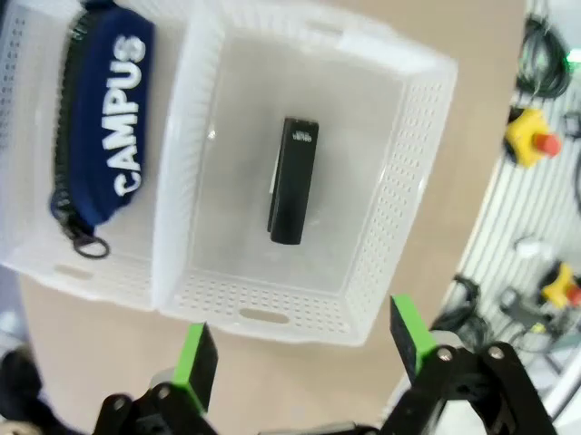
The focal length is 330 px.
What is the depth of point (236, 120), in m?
0.308
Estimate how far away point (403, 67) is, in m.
0.281
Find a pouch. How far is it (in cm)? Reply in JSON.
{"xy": [101, 119], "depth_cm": 23.8}
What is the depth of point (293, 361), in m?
0.418
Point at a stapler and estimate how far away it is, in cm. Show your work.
Position in the image: (292, 181)
Edge pixels: (281, 243), (300, 119)
Apparent span = sqrt((300 - 281)**2 + (243 - 119)**2) = 125 px
Real span ~ 11.2 cm
Distance from the camera = focal length * real span / apparent span = 330 * 11.2 / 125 = 29.6 cm
